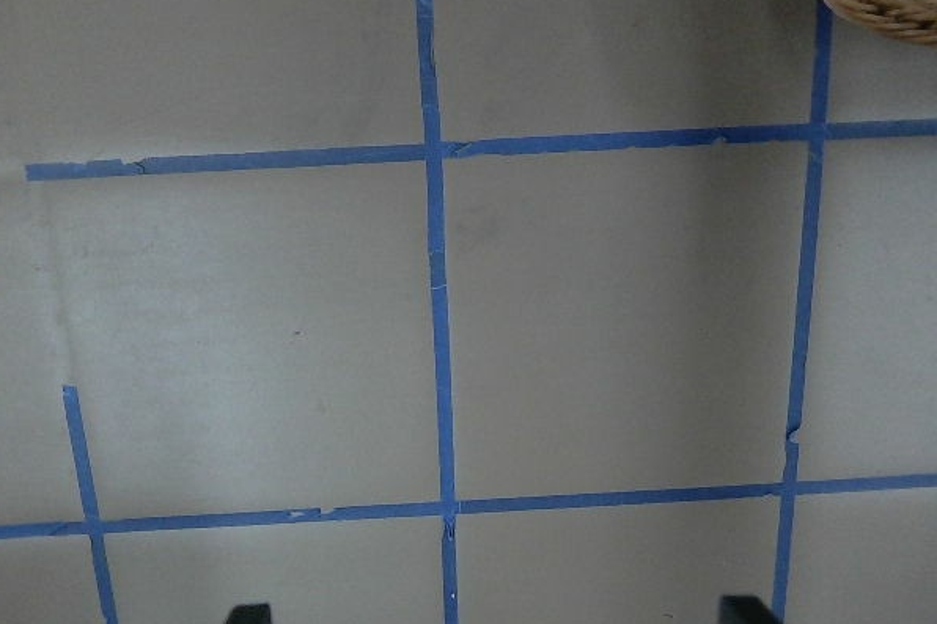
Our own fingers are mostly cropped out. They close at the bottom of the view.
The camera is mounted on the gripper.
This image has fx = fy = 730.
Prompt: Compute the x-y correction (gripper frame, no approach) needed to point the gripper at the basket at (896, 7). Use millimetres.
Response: 216mm to the right; 207mm up

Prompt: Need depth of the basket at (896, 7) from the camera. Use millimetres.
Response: about 360mm

